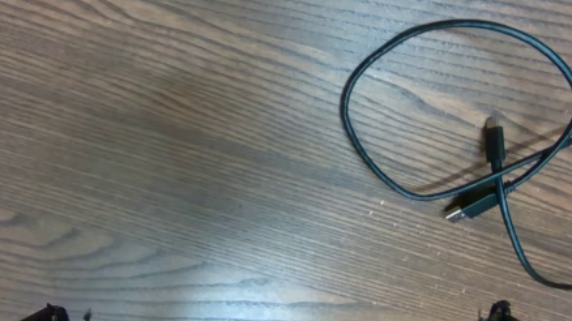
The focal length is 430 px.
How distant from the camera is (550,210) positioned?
0.30 meters

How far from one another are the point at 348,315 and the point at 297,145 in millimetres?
137

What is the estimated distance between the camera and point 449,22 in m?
0.27

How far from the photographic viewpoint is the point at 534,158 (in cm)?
29.2

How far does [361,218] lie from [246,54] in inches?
5.39

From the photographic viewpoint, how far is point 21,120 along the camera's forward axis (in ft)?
0.91

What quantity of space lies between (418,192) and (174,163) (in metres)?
0.17

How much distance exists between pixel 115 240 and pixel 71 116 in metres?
0.09

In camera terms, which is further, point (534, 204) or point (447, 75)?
point (534, 204)

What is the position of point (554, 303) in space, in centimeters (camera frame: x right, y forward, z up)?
(20.8, 32.2, -11.1)

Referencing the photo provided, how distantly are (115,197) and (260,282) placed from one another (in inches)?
4.68

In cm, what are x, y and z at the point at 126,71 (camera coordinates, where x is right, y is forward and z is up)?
(-10.2, 27.3, 5.7)

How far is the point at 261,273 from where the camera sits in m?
0.31

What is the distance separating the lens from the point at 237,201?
0.29 m

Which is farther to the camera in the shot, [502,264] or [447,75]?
[502,264]

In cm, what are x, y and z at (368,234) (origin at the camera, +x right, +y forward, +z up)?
(6.0, 30.3, -5.3)

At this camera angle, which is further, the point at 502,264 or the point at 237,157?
the point at 502,264

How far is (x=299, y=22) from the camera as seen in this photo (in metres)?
0.27

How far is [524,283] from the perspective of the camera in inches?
12.48

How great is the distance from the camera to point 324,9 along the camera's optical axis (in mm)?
270

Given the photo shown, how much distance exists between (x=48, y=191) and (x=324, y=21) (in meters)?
0.22
